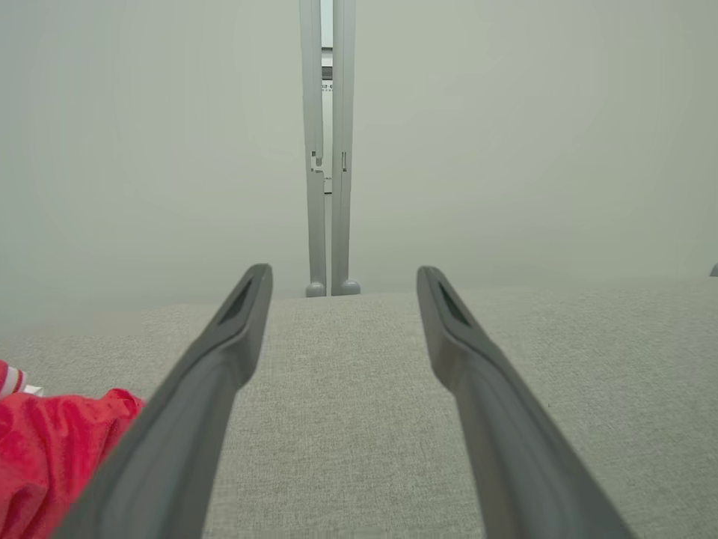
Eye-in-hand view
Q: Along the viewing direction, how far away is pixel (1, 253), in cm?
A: 58.8 centimeters.
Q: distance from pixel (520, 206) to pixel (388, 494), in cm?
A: 67.8 centimeters.
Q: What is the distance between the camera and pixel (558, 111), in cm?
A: 69.5 centimeters.
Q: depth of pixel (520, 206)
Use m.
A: 0.769 meters.
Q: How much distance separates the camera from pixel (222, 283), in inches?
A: 28.0 inches.
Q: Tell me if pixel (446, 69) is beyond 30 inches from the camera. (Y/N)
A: N.
